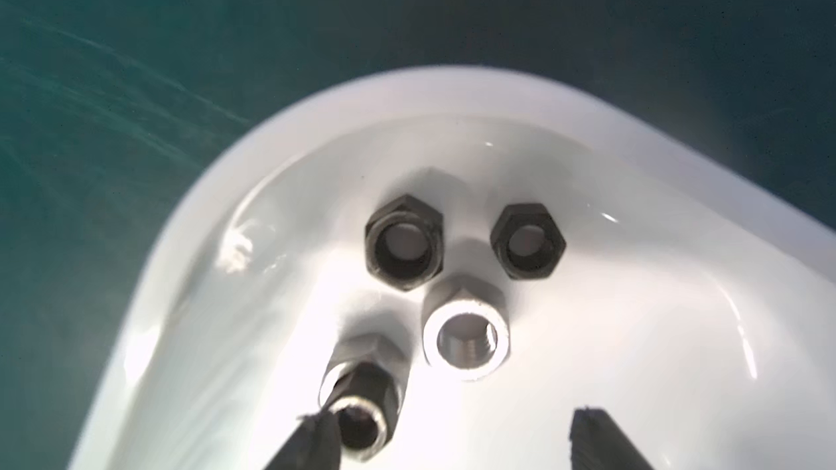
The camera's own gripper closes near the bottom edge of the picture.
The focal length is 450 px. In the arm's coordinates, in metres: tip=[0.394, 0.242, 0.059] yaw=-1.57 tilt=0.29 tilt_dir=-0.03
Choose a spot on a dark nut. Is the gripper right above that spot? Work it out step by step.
Dark nut: at (361, 413)
Where the gripper would land: (460, 387)
Error right in the image: about -0.025 m
Error up in the image: about -0.002 m
Image right, in the arm's axes = (cos(yaw), sin(yaw)) = (cos(-1.57), sin(-1.57)) = (0.001, -1.000)
Image up, in the arm's axes = (-sin(yaw), cos(yaw)) = (1.000, 0.001)
Move = error right * image right + error up * image up = -0.025 * (0.001, -1.000) + (-0.002) * (1.000, 0.001) = (-0.002, 0.025) m
New position = tip + move = (0.394, 0.242) + (-0.002, 0.025) = (0.392, 0.267) m
Distance to move = sqrt((-0.002)^2 + 0.025^2) = 0.025 m
Lined up (within 0.02 m)? 0.025 >= 0.02, so no
